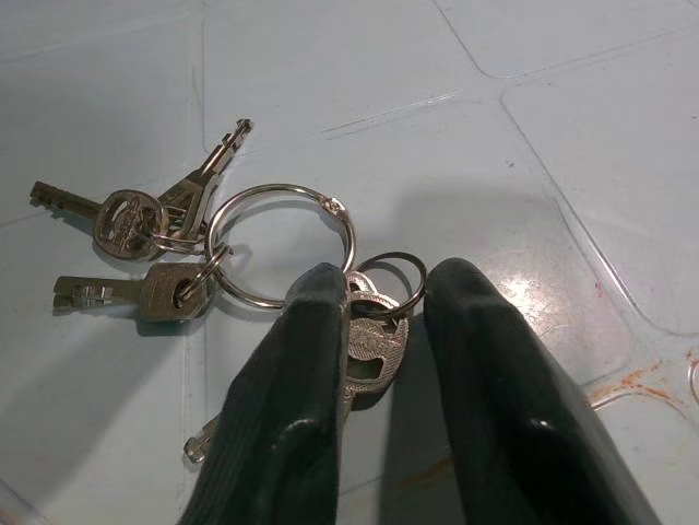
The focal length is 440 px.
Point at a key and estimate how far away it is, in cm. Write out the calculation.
Pixel: (154, 292)
Opposite edges: (54, 292), (209, 292)
Apparent size = 209 - 54 = 155 px
Physical size ≈ 4.0 cm
Distance = focal length × physical size / apparent size = 440 × 4.0 / 155 = 11.4 cm
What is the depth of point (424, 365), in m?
0.102
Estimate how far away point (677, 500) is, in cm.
8.3
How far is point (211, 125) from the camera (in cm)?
14.8
